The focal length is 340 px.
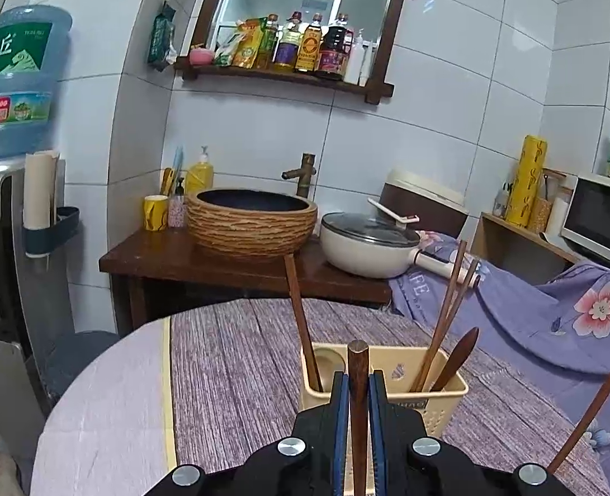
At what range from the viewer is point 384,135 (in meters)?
1.206

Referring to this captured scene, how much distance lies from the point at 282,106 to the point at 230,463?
112.1 cm

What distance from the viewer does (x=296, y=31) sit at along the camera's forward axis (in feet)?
3.340

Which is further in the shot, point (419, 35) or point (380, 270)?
point (419, 35)

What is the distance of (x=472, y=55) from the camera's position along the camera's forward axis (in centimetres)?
110.3

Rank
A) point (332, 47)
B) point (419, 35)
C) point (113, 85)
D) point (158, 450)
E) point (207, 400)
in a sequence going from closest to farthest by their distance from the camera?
1. point (158, 450)
2. point (207, 400)
3. point (113, 85)
4. point (332, 47)
5. point (419, 35)

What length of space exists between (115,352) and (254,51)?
986 millimetres

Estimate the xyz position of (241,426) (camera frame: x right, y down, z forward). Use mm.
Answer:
(-84, 212, 373)

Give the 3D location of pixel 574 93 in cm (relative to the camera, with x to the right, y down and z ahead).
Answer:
(103.0, -68.1, 96.2)

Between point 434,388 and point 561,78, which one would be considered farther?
point 561,78

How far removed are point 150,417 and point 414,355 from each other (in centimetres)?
32.5

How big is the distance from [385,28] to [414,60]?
0.167 meters

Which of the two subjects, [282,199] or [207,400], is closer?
[207,400]

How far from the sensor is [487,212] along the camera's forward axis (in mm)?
1303

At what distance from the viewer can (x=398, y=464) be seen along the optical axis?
6.5 cm

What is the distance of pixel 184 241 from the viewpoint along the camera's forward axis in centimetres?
100.5

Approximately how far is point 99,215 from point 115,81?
0.363 metres

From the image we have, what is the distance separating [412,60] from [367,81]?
0.216m

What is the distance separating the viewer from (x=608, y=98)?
786 millimetres

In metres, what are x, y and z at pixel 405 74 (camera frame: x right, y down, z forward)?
(0.346, -0.665, 1.134)

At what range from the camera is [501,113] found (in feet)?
3.864

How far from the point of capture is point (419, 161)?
1.239 metres

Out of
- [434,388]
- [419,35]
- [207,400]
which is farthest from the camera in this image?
[419,35]
